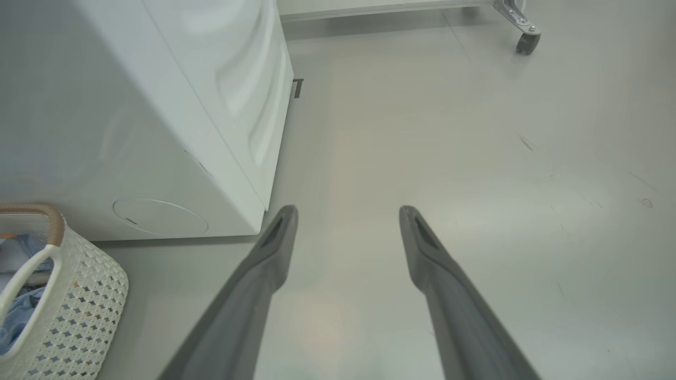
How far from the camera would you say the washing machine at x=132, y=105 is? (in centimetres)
Looks like 20.2 centimetres.
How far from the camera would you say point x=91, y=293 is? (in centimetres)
Looks like 30.8 centimetres.
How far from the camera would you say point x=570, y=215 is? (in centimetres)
Looks like 40.5 centimetres.
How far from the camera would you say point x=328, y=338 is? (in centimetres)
Looks like 33.7 centimetres.
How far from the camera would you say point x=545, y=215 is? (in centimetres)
Looks like 41.0 centimetres.
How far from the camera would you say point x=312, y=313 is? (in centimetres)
Looks like 35.6 centimetres.
